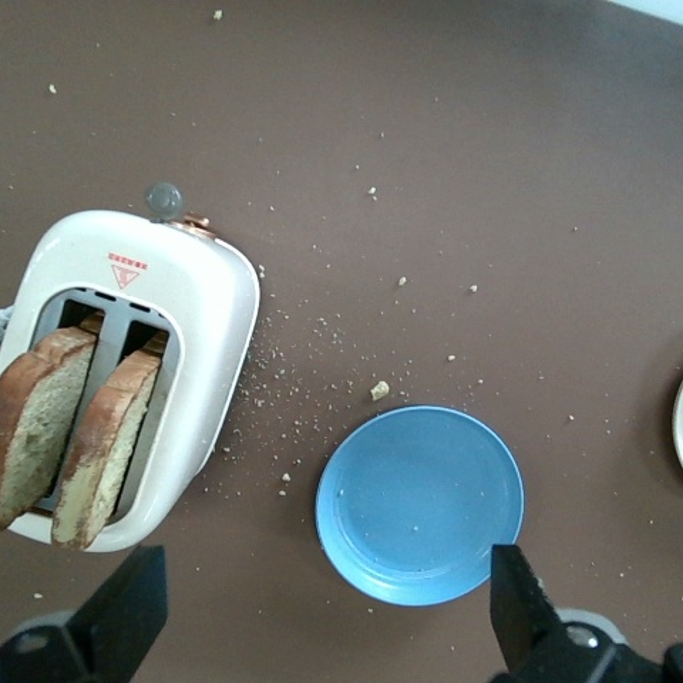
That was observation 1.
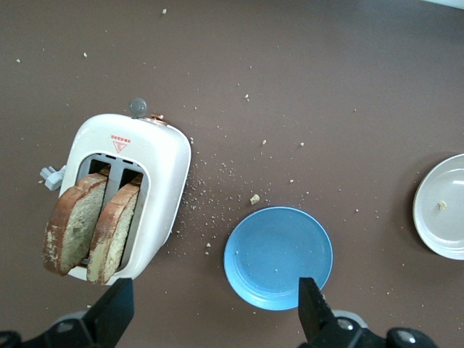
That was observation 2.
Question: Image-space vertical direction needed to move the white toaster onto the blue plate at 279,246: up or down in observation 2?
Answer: down

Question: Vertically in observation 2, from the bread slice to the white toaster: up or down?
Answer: up

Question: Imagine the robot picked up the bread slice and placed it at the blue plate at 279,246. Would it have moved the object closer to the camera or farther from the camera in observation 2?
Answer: farther

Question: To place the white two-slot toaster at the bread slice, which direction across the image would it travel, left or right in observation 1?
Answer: left

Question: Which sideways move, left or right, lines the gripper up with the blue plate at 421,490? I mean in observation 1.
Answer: right

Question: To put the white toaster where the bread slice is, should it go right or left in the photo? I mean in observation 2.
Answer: left

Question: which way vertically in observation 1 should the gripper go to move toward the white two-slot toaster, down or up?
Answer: up

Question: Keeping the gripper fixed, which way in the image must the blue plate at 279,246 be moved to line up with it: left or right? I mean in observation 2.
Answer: left

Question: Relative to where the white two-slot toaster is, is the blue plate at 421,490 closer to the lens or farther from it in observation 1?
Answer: farther

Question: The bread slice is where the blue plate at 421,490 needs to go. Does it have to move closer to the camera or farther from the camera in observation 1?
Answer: closer

